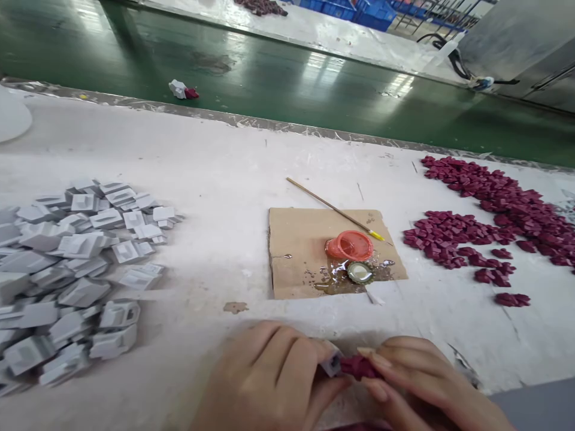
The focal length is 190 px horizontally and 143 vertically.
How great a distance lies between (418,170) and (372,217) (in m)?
0.17

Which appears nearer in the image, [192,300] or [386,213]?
[192,300]

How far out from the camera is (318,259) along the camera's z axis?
200 mm

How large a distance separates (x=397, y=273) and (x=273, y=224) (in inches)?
6.09

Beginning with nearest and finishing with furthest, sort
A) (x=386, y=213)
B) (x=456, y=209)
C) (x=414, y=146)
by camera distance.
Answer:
(x=386, y=213) → (x=456, y=209) → (x=414, y=146)

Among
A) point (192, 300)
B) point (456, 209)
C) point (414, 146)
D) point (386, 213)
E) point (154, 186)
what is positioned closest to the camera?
point (192, 300)

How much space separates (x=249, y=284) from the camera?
0.564 ft

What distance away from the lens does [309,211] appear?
0.22m

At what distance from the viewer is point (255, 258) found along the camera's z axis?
18.4 centimetres

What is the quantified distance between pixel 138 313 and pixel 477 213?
470 millimetres

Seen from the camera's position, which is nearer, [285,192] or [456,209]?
[285,192]

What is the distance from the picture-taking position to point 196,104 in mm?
270

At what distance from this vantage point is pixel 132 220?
14.8cm

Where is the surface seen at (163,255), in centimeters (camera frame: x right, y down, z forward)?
(-11.4, 4.9, 16.1)

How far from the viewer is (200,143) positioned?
0.754 ft

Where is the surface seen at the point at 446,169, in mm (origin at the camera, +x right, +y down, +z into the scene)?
(266, -102, 337)

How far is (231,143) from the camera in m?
0.24

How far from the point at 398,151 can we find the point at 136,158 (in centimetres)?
39.5

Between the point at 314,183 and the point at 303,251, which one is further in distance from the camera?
the point at 314,183

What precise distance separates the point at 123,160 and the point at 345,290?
297mm

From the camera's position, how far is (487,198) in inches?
13.16

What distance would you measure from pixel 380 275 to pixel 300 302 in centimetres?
9.6

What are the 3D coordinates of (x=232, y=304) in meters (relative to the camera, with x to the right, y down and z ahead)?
(-0.049, 0.104, 0.160)
